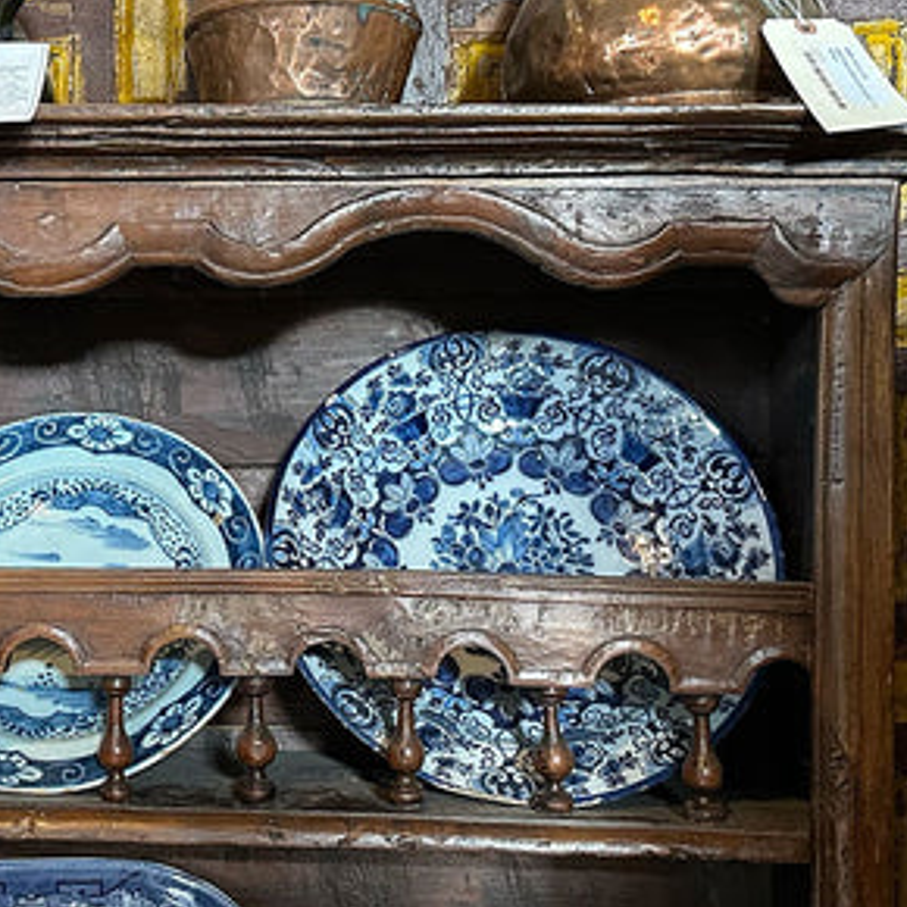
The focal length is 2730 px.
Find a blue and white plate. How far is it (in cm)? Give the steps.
Location: (520, 508)
Endpoints: (389, 358), (683, 752)
Size in pixels = √((683 - 389)² + (752 - 358)²) = 492 px
Physical size ≈ 36.3 cm
Distance = focal length · physical size / size in pixels = 2730 · 36.3 / 492 = 201.4 cm
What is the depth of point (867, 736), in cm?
177.7
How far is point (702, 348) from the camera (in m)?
2.087
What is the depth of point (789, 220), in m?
1.789
